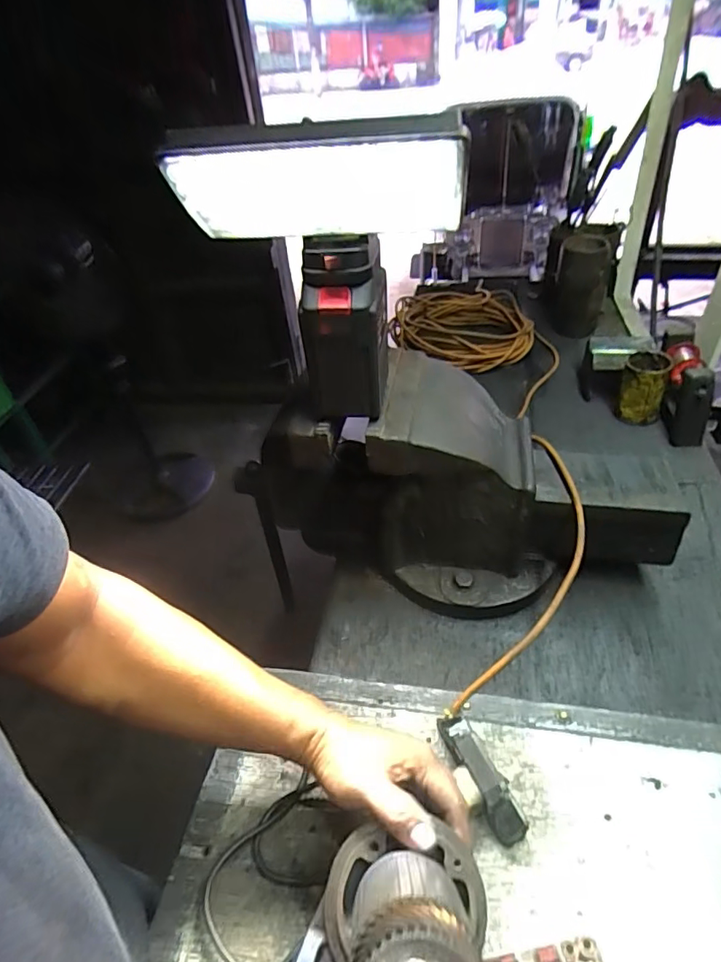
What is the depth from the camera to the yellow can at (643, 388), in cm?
94.3
